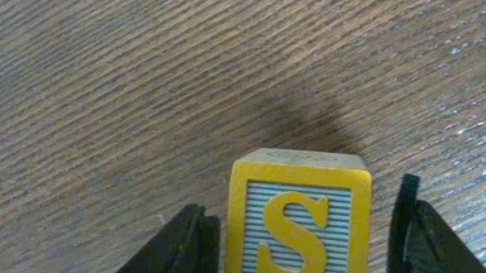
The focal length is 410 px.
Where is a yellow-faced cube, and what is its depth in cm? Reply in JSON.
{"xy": [299, 214], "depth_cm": 8.7}
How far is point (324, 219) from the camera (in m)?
0.086
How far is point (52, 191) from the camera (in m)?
0.129
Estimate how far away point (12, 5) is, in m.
0.136
